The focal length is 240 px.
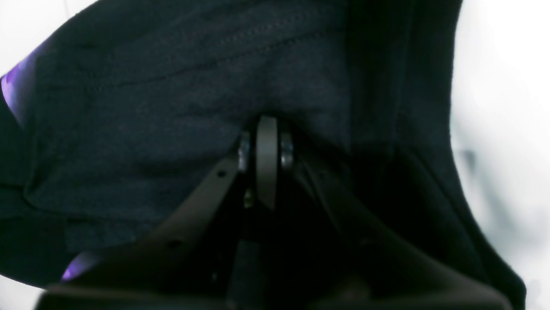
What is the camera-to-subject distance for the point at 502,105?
97 mm

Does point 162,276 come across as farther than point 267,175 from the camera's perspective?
No

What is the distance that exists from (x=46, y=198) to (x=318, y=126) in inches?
6.82

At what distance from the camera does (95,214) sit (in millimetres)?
147

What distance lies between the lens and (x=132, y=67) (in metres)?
0.130

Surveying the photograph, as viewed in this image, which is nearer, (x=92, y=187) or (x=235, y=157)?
(x=235, y=157)

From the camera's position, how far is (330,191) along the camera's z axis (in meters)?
0.076

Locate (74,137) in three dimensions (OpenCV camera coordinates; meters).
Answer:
(-0.119, -0.010, 0.141)

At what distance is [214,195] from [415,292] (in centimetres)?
5.5

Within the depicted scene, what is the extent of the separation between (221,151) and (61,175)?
0.348ft

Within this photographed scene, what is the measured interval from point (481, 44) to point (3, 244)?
0.304 metres

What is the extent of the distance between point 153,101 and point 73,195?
8.2 cm

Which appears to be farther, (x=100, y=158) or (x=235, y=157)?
(x=100, y=158)

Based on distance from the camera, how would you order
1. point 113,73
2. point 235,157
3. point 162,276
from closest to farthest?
1. point 162,276
2. point 235,157
3. point 113,73

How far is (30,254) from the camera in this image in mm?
168

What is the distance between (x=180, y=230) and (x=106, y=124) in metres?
0.110

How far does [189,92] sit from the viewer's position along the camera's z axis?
0.124m

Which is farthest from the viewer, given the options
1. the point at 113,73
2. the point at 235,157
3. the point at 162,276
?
the point at 113,73

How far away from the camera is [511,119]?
97mm

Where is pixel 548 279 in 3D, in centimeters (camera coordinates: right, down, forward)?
(12.1, 5.5, 10.6)

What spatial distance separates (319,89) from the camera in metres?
0.110

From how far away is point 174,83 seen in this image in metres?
0.125

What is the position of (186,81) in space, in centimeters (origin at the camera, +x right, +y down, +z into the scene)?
(-4.5, -3.7, 12.4)
